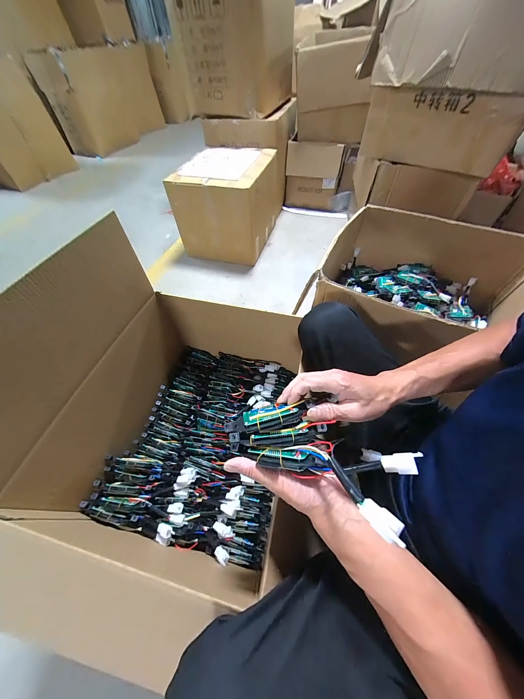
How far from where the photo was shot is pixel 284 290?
4.085ft

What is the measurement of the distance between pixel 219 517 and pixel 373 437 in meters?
0.397

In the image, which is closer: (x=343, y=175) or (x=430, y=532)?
(x=430, y=532)

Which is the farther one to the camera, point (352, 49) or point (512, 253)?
point (352, 49)

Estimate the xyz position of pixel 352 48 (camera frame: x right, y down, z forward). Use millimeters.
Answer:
(410, -1364, 1071)

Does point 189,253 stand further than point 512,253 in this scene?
Yes

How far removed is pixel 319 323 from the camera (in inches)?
18.09

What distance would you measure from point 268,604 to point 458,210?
1.615 meters

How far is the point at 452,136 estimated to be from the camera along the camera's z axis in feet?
2.787

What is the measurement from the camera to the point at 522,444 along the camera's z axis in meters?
0.209

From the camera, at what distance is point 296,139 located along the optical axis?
1.591 meters

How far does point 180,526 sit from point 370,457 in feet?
1.449

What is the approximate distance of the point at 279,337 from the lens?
658mm

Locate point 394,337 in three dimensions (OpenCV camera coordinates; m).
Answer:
(0.325, -0.029, 0.581)

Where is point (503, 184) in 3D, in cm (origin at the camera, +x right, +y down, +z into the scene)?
(127.8, -87.1, 125.2)

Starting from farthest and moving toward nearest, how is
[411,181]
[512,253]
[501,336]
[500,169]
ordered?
[500,169] → [411,181] → [512,253] → [501,336]

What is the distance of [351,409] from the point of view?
1.032 feet

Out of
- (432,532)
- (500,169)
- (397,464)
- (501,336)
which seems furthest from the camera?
(500,169)

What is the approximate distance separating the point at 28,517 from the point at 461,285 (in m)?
1.287

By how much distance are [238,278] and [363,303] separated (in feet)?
2.849

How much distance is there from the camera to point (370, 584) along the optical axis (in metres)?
0.247

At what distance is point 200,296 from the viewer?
131.4 cm
